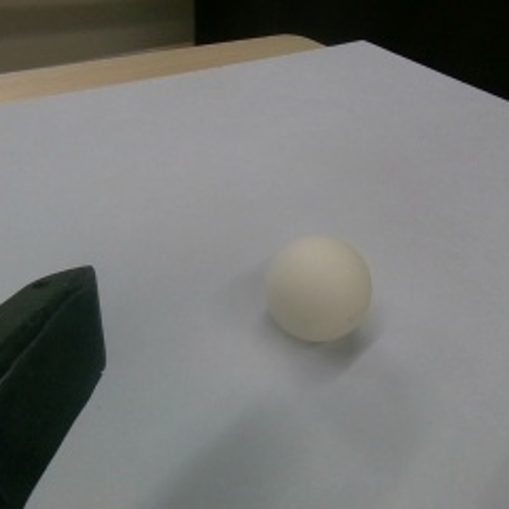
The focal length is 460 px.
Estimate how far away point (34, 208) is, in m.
0.218
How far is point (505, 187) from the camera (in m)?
0.295
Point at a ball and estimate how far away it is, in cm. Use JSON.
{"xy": [319, 287], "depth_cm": 15.8}
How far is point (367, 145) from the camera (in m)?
0.313
